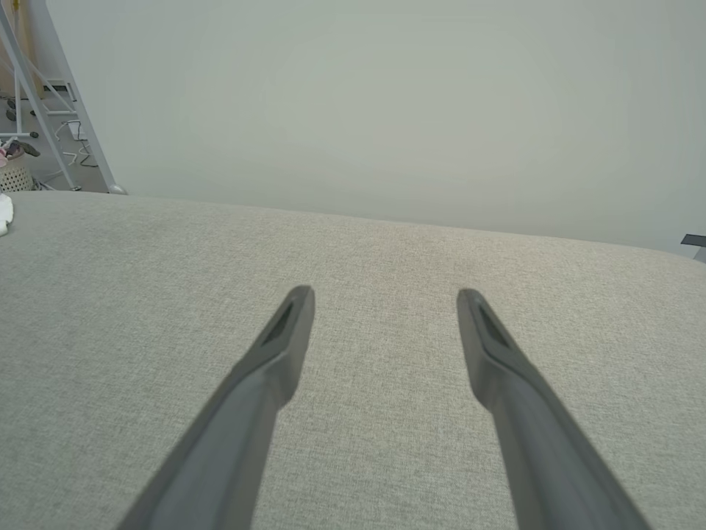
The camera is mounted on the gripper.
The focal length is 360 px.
Q: i need the depth for the spot at (578, 218)
Measure in cm.
A: 60.2 centimeters
Q: The spot at (507, 383) — depth in cm?
A: 7.2 centimeters
Q: From this vantage point, how far off is the spot at (495, 185) in cm?
A: 60.4 centimeters
Q: If you stretched a string from the spot at (482, 363) straight to the spot at (507, 383), how long would it be in cm?
A: 0.9 centimeters
Q: Which one is more in the foreground, the spot at (601, 195) or the spot at (482, 363)?
A: the spot at (482, 363)
Q: Does the spot at (464, 171) lie farther from the camera than the spot at (629, 294)? Return a boolean.
A: true
